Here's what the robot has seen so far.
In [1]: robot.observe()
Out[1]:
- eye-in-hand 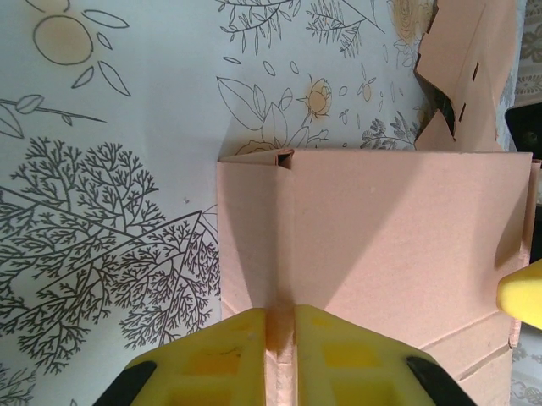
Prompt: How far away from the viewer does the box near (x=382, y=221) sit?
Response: 4.4 in

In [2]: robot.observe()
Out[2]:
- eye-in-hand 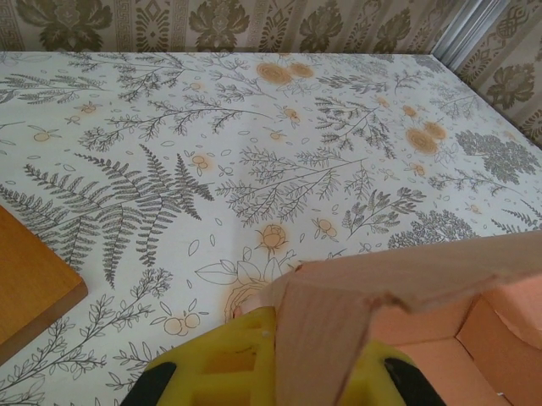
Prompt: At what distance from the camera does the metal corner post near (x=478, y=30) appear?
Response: 20.5 in

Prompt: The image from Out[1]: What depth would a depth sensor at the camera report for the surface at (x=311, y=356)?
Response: 2.6 in

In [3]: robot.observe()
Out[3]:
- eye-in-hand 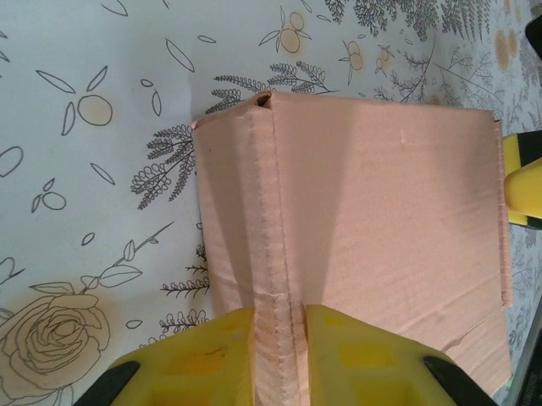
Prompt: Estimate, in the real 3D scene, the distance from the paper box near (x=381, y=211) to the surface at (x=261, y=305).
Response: 2.1 in

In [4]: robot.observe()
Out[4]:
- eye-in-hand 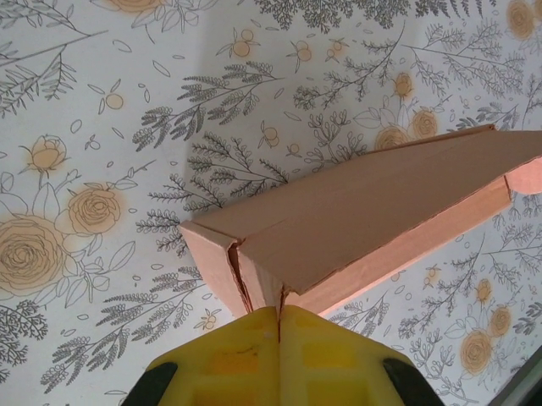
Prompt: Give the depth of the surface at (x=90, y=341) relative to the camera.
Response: 7.4 in

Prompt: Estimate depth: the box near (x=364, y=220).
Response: 5.0 in

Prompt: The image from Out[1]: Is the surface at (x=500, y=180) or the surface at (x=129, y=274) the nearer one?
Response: The surface at (x=129, y=274)

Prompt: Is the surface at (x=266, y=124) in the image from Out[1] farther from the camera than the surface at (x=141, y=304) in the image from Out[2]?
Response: No

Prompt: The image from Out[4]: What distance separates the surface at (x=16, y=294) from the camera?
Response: 6.9 in

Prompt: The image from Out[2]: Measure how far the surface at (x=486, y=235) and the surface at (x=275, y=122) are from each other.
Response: 8.8 in

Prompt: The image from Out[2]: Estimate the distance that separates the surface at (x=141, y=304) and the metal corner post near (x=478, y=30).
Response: 24.5 in

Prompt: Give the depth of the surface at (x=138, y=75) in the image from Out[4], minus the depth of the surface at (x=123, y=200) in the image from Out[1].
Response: 4.2 in

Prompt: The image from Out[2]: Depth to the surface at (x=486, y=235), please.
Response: 12.1 in

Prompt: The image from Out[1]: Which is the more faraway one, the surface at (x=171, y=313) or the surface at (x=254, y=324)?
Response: The surface at (x=171, y=313)

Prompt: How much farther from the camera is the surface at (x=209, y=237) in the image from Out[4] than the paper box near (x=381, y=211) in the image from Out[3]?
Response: 1.6 in

